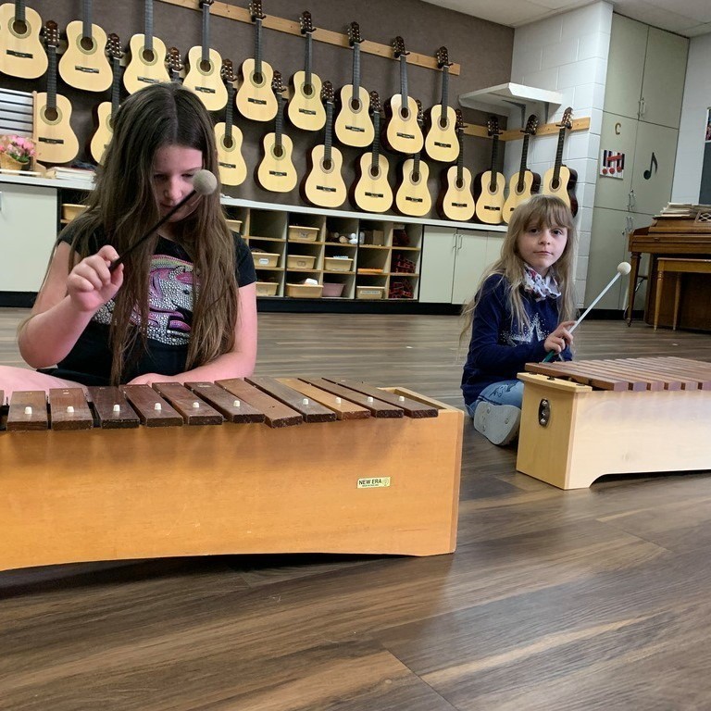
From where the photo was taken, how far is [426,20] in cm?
682

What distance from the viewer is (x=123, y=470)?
1.13 meters

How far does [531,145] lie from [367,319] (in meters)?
2.92

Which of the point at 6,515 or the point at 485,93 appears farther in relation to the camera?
the point at 485,93

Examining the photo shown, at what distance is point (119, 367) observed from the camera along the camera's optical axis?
1.50m

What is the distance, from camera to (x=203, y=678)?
936 millimetres

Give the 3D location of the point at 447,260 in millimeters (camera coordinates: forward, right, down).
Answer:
(6695, 860, -886)

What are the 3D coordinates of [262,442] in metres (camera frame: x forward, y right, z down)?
(1.21, -0.16, 0.15)

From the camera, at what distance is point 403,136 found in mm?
6414

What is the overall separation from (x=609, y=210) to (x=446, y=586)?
21.6 feet

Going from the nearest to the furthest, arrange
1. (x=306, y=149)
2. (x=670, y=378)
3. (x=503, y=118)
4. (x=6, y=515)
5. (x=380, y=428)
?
(x=6, y=515) < (x=380, y=428) < (x=670, y=378) < (x=306, y=149) < (x=503, y=118)

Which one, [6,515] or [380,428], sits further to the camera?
[380,428]

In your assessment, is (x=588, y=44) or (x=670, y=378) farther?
(x=588, y=44)

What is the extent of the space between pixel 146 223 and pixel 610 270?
666 cm

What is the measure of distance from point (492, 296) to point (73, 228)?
1.33 m

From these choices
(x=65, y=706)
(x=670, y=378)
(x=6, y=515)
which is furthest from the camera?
(x=670, y=378)

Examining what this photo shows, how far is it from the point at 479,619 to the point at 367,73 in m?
6.19

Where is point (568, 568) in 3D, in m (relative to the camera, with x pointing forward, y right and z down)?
(1.36, 0.40, 0.40)

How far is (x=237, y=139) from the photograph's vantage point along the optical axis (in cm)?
571

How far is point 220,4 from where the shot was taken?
5781 millimetres

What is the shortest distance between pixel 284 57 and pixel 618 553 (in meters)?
5.66

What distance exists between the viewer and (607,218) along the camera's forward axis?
7.13 meters

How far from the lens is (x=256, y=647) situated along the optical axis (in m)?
1.02
